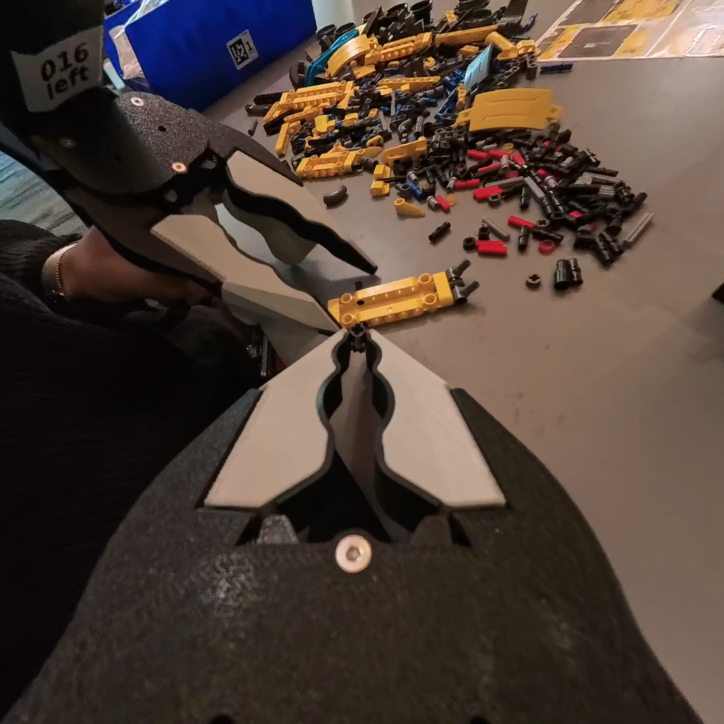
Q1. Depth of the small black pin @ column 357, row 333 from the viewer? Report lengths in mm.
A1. 144

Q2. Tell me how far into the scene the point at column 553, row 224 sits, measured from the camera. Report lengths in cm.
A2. 17.6

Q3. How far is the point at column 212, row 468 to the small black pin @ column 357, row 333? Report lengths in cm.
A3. 8.9

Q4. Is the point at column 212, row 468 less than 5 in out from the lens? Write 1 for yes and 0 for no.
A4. 1

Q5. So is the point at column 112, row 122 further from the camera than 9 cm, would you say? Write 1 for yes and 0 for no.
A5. 1

